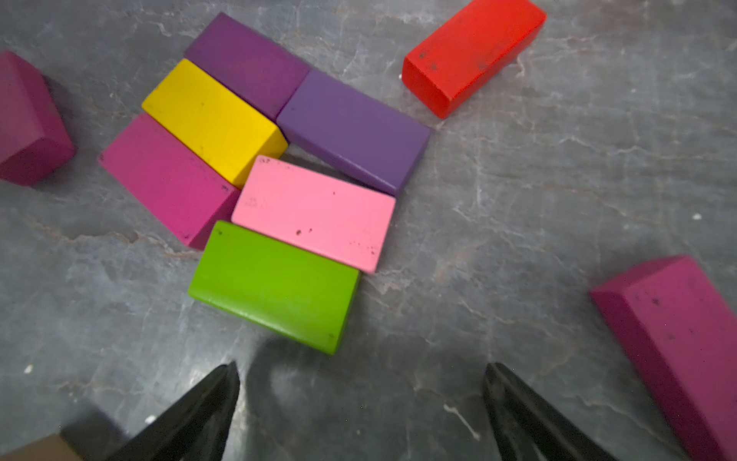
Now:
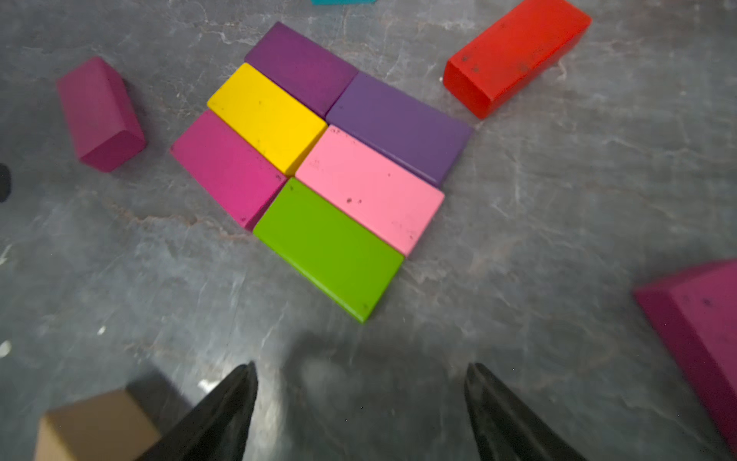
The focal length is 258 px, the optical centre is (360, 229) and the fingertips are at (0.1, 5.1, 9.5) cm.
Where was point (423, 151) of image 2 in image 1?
[382, 157]
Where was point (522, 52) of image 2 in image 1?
[482, 48]
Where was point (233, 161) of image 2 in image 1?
[173, 170]
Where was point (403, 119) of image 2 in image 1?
[361, 123]
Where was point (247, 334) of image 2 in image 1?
[199, 361]
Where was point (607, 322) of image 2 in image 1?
[566, 323]
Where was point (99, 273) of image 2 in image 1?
[22, 303]
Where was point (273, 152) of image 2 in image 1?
[218, 160]
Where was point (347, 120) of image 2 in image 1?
[300, 123]
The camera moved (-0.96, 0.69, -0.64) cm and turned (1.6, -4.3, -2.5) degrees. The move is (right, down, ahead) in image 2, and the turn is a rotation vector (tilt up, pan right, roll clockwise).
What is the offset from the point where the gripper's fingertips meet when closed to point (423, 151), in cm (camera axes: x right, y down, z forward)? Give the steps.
Match in image 1: (382, 157)
Lens distortion: small
With the camera's turn undone = (382, 157) rotated by (-1.6, 4.3, 2.5) degrees = (404, 166)
Parallax in x = 404 - 423 = -19 px
Pixels from centre = 404 - 360 = 44 px
Depth = (focal length * move right - pixels from centre * move ahead) / parallax = (258 * (-0.96) - 44 * (-0.64)) / (-19) = (-247.68 - (-28.16)) / (-19) = -219.52 / (-19) = 11.6 cm
Right of the camera ≈ 2.8 cm
Down from the camera ≈ -3.3 cm
Offset = (right, down, depth) - fingertips = (2.8, -3.3, 11.6) - (0.1, 5.1, 9.5) = (2.7, -8.4, 2.1) cm
Between the fingers? no
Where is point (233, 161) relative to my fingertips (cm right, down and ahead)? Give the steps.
Match in image 1: (173, 170)
Lens distortion: small
With the camera's turn undone = (173, 170) rotated by (-1.6, 4.3, 2.5) degrees = (204, 173)
Parallax in x = 204 - 233 = -29 px
Pixels from centre = 204 - 360 = -156 px
Depth = (focal length * move right - pixels from centre * move ahead) / parallax = (258 * (-0.96) - (-156) * (-0.64)) / (-29) = (-247.68 - 99.84) / (-29) = -347.52 / (-29) = 12.0 cm
Right of the camera ≈ -5.9 cm
Down from the camera ≈ -3.0 cm
Offset = (right, down, depth) - fingertips = (-5.9, -3.0, 12.0) - (0.1, 5.1, 9.5) = (-6.0, -8.1, 2.5) cm
Between the fingers? no
